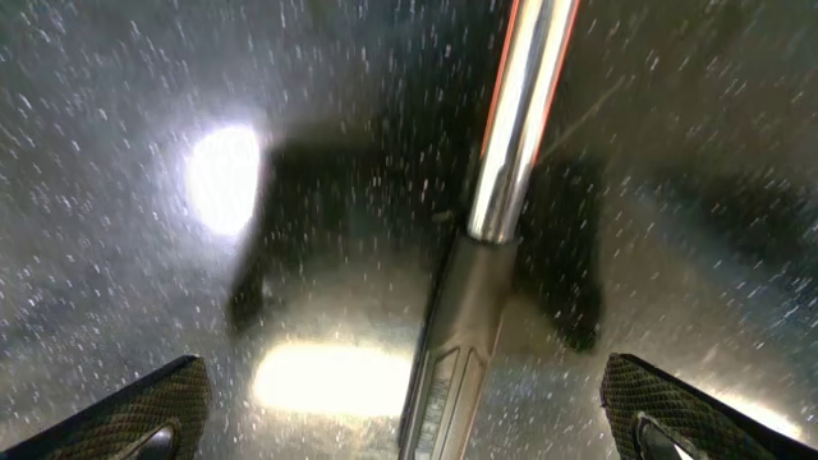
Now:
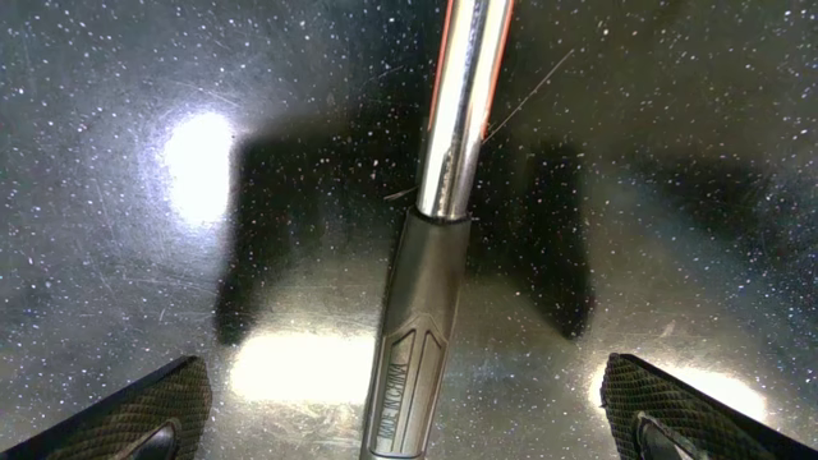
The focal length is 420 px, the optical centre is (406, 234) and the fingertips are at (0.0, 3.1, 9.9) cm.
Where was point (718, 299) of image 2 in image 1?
[763, 326]
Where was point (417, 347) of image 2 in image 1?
[460, 364]
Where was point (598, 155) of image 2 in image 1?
[644, 179]
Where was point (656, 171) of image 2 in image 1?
[702, 196]
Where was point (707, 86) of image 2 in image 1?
[757, 114]
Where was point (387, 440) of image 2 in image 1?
[426, 454]
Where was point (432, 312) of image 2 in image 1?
[477, 330]
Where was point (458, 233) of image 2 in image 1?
[505, 255]
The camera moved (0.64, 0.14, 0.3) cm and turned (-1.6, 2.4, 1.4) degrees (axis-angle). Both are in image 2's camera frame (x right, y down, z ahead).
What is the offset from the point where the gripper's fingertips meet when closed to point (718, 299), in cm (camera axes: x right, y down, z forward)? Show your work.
In image 1: (763, 326)
Lens distortion: small
Without the rotation = (763, 326) rotated by (1.6, -2.4, -1.4) degrees = (734, 303)
Parallax in x = 734 - 718 = 16 px
Pixels from centre = 734 - 406 = 328 px
Depth = (focal length × move right - pixels from centre × move ahead) / parallax = (420 × 0.64 - 328 × 0.3) / 16 = (268.8 - 98.4) / 16 = 170.4 / 16 = 10.7 cm
Right of the camera = (x - centre x) × depth / focal length = (718 - 406) × 10.7 / 420 = 7.9 cm
Down from the camera = (y - centre y) × depth / focal length = (299 - 234) × 10.7 / 420 = 1.7 cm
From the fingertips = (right, down, depth) - fingertips = (7.9, 1.7, 10.7) - (0.0, 3.1, 9.9) = (7.9, -1.4, 0.8) cm
Between the fingers? no
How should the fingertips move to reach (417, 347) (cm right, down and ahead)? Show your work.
In image 1: (460, 364)
Lens distortion: small
Without the rotation = (460, 364) rotated by (1.6, -2.4, -1.4) degrees = (445, 350)
Parallax in x = 445 - 417 = 28 px
Pixels from centre = 445 - 406 = 39 px
Depth = (focal length × move right - pixels from centre × move ahead) / parallax = (420 × 0.64 - 39 × 0.3) / 28 = (268.8 - 11.7) / 28 = 257.1 / 28 = 9.2 cm
Right of the camera = (x - centre x) × depth / focal length = (417 - 406) × 9.2 / 420 = 0.2 cm
Down from the camera = (y - centre y) × depth / focal length = (347 - 234) × 9.2 / 420 = 2.5 cm
From the fingertips = (right, down, depth) - fingertips = (0.2, 2.5, 9.2) - (0.0, 3.1, 9.9) = (0.2, -0.6, -0.7) cm
Between the fingers? yes
